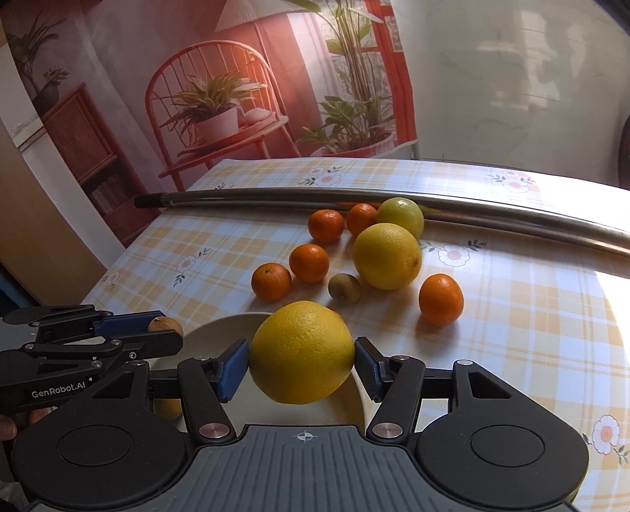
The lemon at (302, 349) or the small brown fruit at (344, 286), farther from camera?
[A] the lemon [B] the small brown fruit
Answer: [B] the small brown fruit
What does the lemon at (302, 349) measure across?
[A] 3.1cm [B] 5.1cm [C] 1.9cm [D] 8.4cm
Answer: [B] 5.1cm
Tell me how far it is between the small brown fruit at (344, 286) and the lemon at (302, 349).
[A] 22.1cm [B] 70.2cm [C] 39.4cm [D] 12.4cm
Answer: [D] 12.4cm
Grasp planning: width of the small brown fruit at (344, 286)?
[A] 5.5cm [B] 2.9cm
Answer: [B] 2.9cm
